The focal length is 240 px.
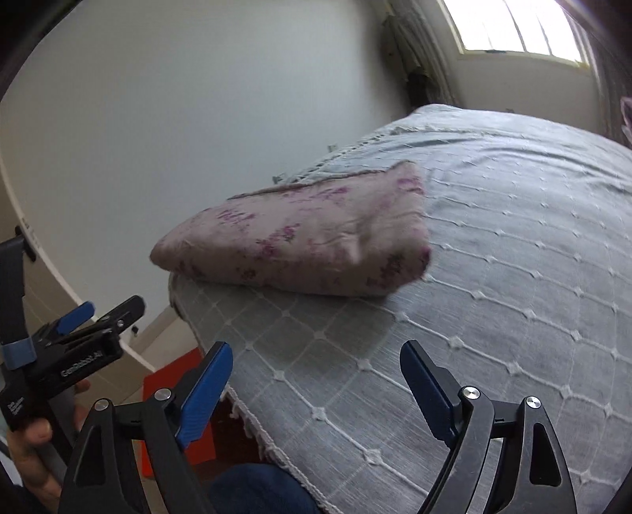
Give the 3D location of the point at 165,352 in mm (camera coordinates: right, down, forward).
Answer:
(-815, 407, 1084)

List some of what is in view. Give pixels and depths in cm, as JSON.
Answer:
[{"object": "grey quilted cover", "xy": [494, 316], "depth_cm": 22.9}]

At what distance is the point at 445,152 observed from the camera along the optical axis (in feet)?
1.93

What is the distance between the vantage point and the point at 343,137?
65.14 inches

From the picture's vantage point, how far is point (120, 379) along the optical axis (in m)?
0.85

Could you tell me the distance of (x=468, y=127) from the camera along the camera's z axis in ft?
2.42

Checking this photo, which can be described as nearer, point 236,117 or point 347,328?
point 347,328

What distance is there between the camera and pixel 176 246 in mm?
460

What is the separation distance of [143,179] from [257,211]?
3.259 ft

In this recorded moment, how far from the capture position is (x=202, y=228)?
1.540 feet

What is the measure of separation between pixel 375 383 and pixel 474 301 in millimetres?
158

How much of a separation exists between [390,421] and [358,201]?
0.31m

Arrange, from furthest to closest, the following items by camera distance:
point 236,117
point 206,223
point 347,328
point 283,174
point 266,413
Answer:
point 283,174 → point 236,117 → point 206,223 → point 347,328 → point 266,413

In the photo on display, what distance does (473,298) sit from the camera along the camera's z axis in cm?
26.0

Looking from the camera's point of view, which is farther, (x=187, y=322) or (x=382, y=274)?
(x=187, y=322)

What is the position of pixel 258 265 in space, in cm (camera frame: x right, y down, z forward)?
(-8.6, -1.6, 35.1)

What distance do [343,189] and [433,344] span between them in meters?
0.32

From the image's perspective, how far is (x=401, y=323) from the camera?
0.28m
